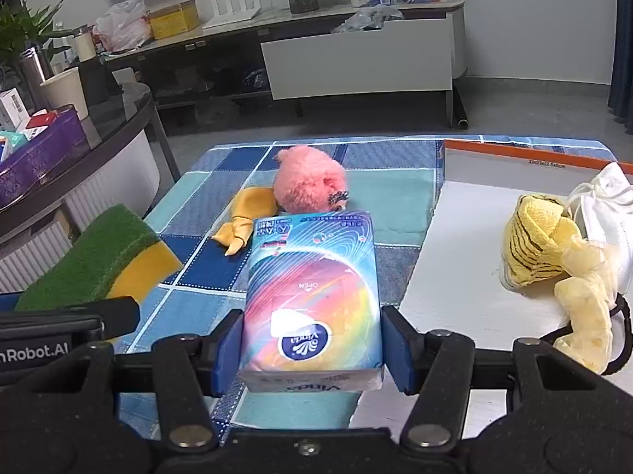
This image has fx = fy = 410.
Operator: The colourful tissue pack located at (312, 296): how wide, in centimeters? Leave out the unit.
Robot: 4.5
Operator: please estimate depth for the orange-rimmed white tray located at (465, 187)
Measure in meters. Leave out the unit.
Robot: 0.411
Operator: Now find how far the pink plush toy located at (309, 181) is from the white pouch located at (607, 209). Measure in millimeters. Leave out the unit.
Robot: 259
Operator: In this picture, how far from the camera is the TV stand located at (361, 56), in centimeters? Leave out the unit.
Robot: 119.5
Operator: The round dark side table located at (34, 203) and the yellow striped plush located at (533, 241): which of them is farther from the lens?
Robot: round dark side table
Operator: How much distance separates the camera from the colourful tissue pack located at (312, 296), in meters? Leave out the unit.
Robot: 0.135
